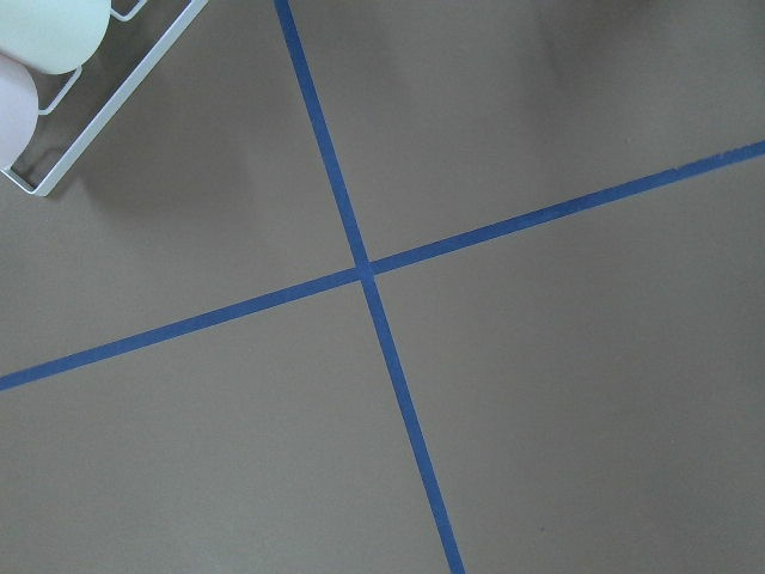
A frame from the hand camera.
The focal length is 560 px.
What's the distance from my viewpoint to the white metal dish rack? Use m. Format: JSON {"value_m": 0.394}
